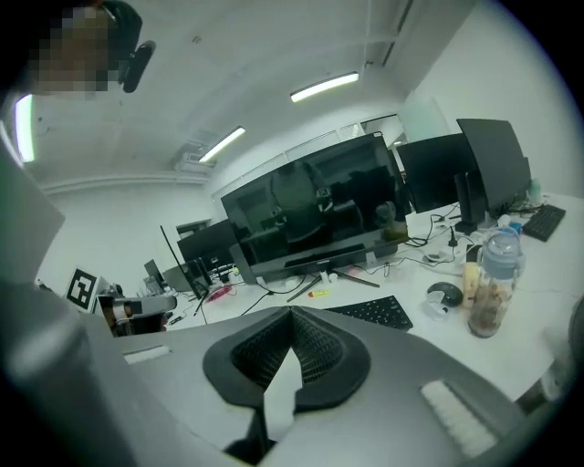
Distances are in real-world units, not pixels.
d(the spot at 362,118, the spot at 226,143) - 2.9 meters
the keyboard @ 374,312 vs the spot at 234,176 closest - the keyboard @ 374,312
